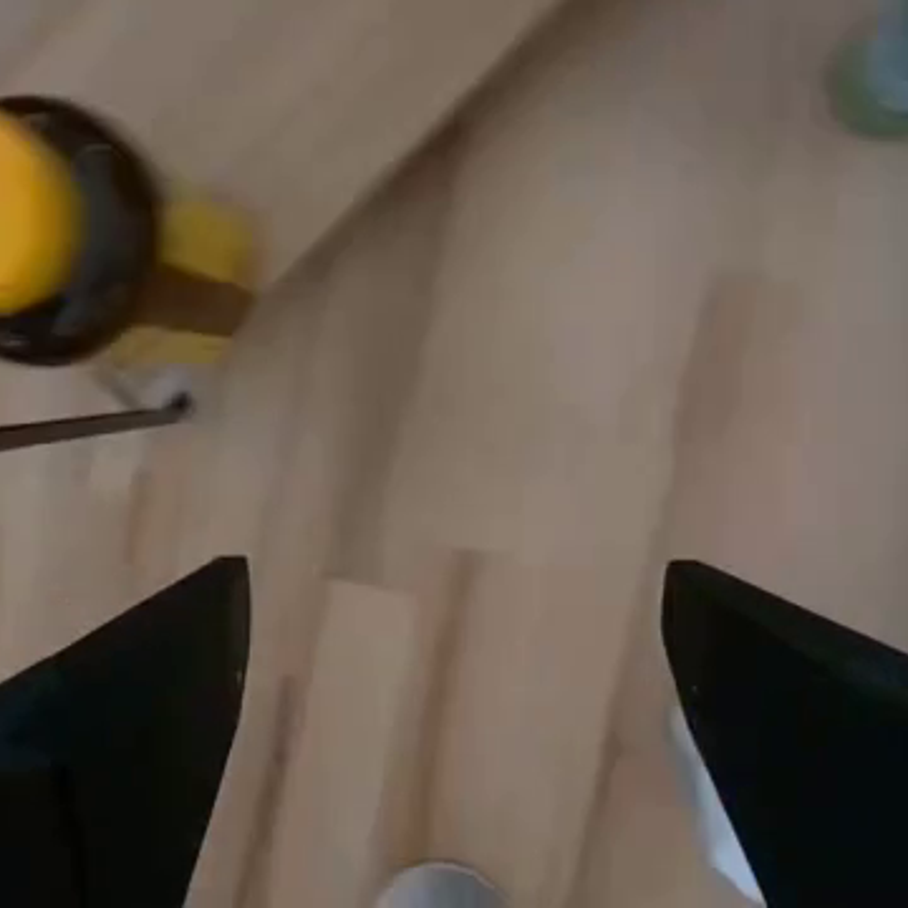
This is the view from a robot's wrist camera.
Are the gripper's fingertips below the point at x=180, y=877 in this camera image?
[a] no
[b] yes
a
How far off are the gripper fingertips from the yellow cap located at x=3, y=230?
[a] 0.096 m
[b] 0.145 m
b
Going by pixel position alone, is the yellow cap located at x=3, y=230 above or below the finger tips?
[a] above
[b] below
a
